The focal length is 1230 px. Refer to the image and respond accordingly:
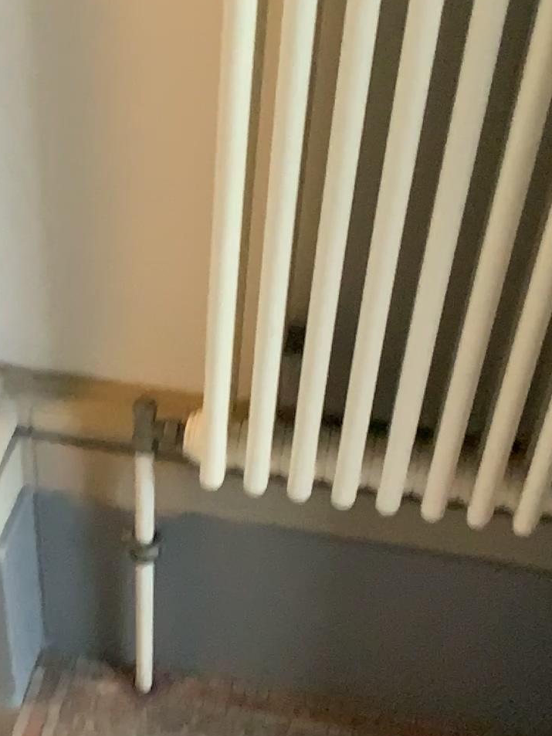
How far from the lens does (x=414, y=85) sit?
980 mm

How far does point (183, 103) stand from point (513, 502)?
1.66 ft

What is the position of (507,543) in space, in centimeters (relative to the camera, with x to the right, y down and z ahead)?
(24, 18, 128)

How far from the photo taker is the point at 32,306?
1316 mm

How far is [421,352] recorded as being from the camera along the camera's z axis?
1.11m

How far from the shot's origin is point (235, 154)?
1.05 metres

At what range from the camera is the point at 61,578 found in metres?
1.52

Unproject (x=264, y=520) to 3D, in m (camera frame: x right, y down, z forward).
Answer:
(-0.01, 0.16, 1.32)

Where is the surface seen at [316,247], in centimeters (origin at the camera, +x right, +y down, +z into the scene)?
(3, -10, 107)

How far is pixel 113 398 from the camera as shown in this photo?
4.49 feet

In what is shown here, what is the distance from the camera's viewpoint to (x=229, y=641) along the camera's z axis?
1.53 m

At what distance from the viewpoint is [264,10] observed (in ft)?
3.14

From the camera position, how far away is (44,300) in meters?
1.31
